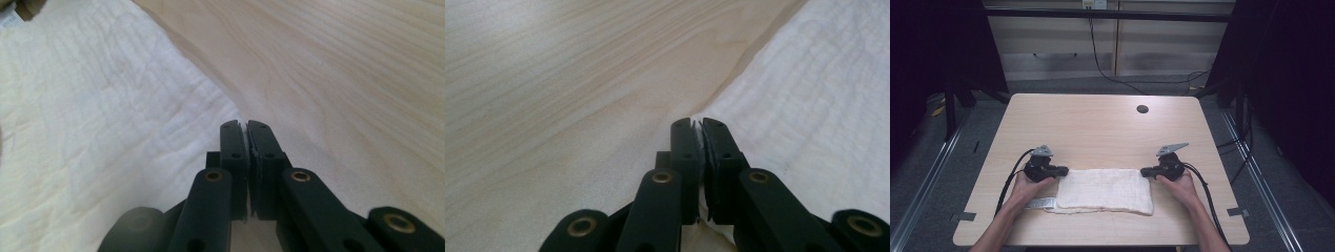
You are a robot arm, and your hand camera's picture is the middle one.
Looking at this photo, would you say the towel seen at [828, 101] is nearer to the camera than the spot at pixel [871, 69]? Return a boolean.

true

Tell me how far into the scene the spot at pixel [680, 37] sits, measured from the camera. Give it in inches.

Somewhere near 6.0 in.

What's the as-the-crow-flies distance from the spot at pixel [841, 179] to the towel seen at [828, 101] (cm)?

I'd say 4.7 cm.

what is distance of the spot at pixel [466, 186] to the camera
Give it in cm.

It's roughly 9.1 cm from the lens.

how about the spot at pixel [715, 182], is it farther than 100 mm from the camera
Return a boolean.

false

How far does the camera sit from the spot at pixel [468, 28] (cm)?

I'd say 12.6 cm.

